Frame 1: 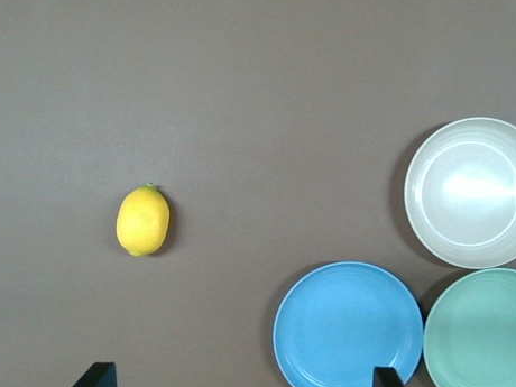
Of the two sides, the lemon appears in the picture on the left.
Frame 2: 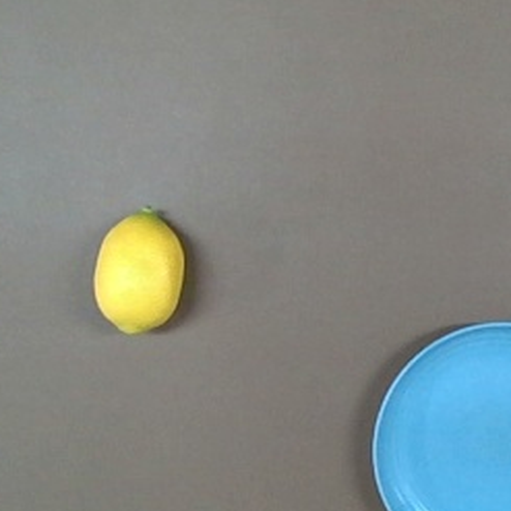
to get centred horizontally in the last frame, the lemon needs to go right.
